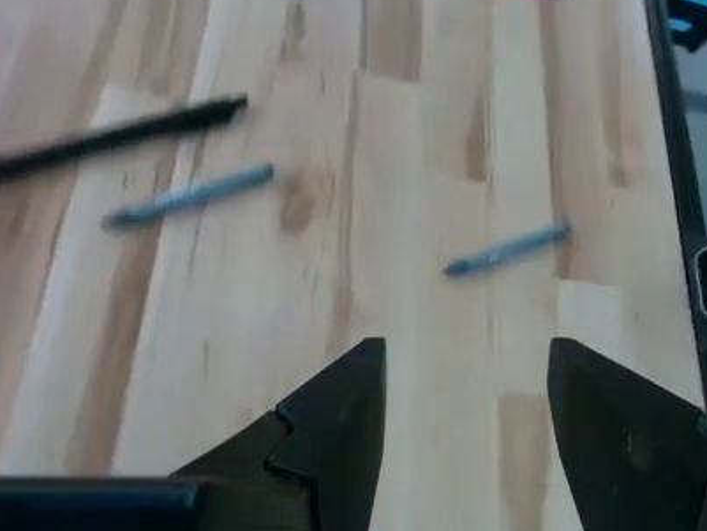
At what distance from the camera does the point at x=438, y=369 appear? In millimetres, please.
approx. 301 millimetres

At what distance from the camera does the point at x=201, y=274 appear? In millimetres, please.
approx. 299 millimetres

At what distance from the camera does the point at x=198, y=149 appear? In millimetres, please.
approx. 324 millimetres

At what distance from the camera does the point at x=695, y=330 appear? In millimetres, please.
approx. 334 millimetres

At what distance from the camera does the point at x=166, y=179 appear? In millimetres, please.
approx. 314 millimetres

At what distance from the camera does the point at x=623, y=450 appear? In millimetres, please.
approx. 72 millimetres

